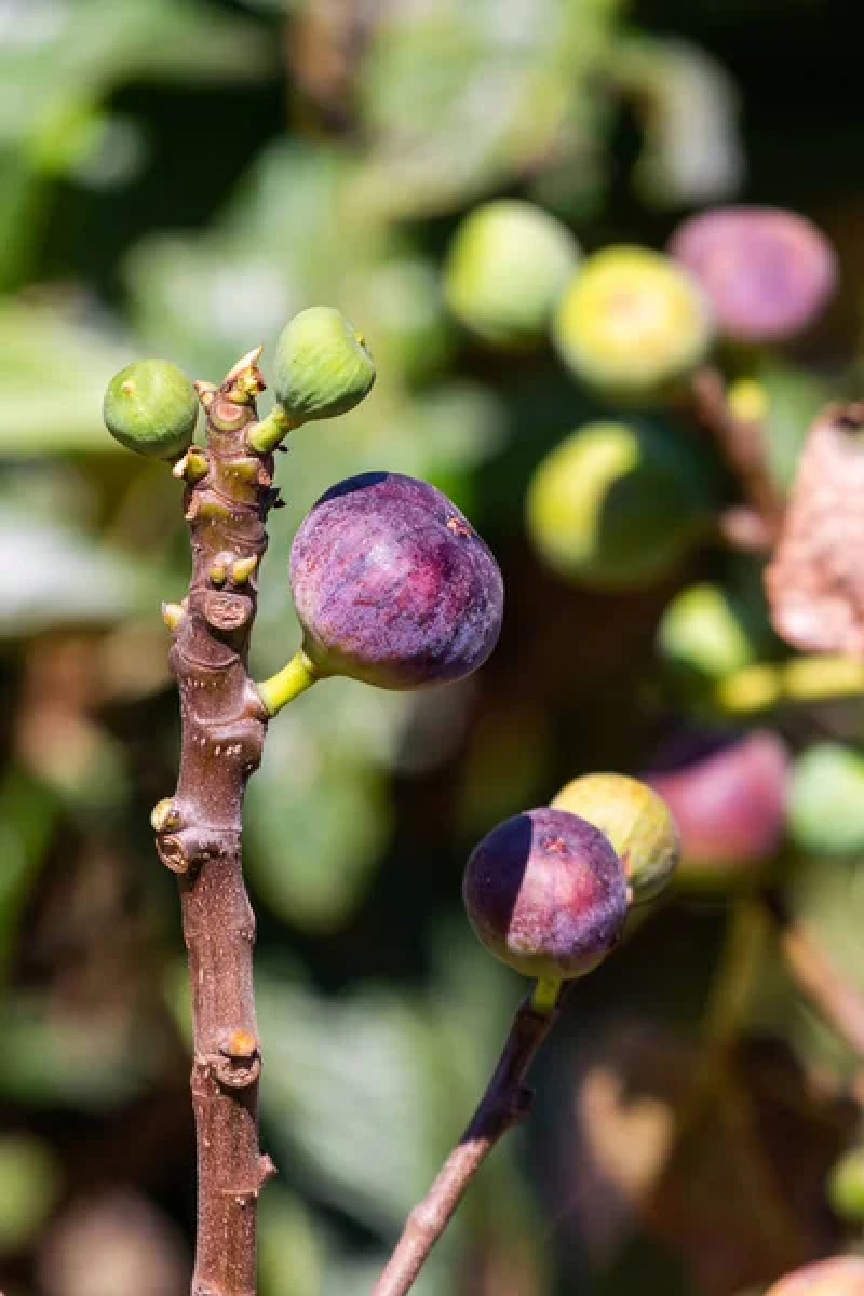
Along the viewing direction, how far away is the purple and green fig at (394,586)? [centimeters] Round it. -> 58
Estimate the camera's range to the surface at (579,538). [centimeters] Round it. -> 90
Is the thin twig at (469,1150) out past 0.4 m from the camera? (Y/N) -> Y
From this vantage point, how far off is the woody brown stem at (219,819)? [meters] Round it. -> 0.57
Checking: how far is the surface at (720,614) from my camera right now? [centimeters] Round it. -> 89
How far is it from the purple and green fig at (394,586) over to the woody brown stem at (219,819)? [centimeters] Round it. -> 6
